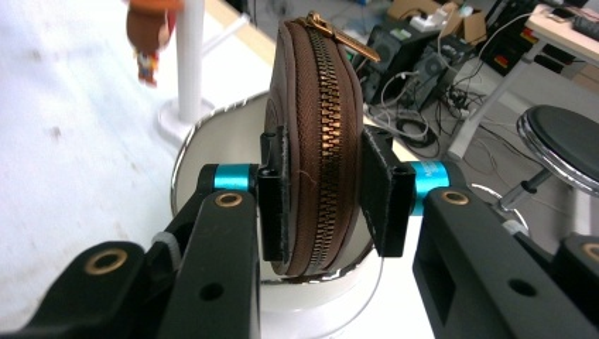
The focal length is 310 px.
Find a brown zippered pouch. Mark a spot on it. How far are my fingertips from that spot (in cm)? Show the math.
Where the fingertips would meet: at (323, 187), depth ≈ 11.2 cm
Brown zippered pouch: at (315, 99), depth ≈ 10.4 cm
Ahead = object depth − fingertip depth = 10.4 − 11.2 = -0.8 cm
Right of the fingertips ≈ -0.3 cm
Down from the fingertips ≈ -3.0 cm
Straight-line distance = √(ahead² + right² + down²) = √((-0.8)² + (-0.3)² + (-3.0)²) = 3.1 cm
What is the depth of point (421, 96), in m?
1.56
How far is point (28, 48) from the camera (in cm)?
31.9
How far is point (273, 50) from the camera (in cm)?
44.1
